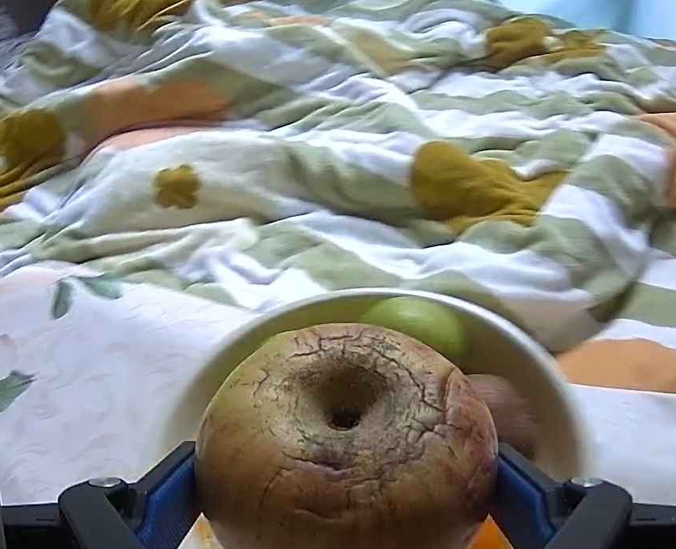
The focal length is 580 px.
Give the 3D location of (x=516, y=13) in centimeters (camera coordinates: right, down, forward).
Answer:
(34.2, -50.9, 103.3)

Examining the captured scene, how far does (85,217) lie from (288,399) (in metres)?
0.685

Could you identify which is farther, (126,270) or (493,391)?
(126,270)

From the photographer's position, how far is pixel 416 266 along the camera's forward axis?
0.610 meters

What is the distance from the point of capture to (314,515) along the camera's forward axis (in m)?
0.102

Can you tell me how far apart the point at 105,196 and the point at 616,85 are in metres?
0.736

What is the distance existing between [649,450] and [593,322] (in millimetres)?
279

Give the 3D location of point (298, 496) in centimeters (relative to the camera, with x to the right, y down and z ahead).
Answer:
(-0.7, 4.1, 10.3)

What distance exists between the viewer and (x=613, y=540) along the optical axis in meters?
0.073

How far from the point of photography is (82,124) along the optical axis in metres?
0.855

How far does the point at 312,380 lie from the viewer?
0.121 meters

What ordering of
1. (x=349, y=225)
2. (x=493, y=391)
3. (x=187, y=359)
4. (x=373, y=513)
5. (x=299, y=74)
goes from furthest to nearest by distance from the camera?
(x=299, y=74), (x=349, y=225), (x=187, y=359), (x=493, y=391), (x=373, y=513)

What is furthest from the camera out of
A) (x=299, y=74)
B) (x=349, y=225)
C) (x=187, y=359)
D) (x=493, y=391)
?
(x=299, y=74)

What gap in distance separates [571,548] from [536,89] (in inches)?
34.44

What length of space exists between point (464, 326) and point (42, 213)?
740 millimetres

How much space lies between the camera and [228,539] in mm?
110

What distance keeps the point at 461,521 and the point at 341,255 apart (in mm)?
531

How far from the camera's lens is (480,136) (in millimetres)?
765

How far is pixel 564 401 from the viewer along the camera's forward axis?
0.236 meters

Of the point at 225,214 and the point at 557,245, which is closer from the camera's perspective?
the point at 557,245

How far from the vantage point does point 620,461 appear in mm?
247

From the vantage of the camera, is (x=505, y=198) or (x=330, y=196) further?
(x=330, y=196)

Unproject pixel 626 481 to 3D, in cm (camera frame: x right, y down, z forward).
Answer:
(13.4, 9.4, 23.9)
